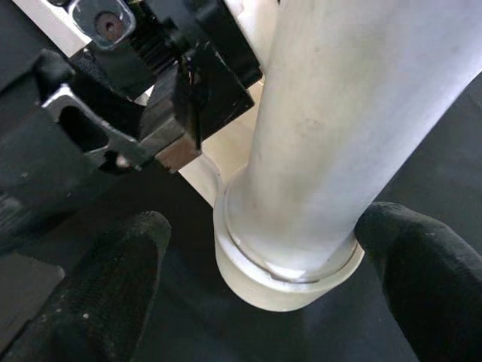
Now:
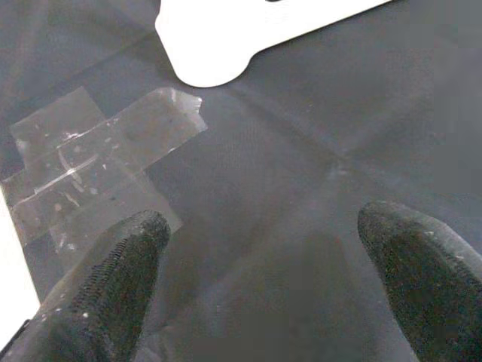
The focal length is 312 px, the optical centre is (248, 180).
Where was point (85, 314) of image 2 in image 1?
on the gripper
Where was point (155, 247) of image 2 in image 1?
on the gripper
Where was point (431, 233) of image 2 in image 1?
on the gripper
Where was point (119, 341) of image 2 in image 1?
on the gripper
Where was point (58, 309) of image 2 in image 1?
on the gripper
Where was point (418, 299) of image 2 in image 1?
on the gripper
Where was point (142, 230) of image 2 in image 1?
on the gripper
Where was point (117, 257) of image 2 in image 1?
on the gripper
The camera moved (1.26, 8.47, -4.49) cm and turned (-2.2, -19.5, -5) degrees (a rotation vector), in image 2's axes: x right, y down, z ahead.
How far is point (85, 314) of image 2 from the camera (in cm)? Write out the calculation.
Same point in image 1: it moves with the camera, so can't triangulate
Depth ≈ 6.1 cm
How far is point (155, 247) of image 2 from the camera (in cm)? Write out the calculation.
Same point in image 1: it moves with the camera, so can't triangulate
Depth ≈ 8.9 cm
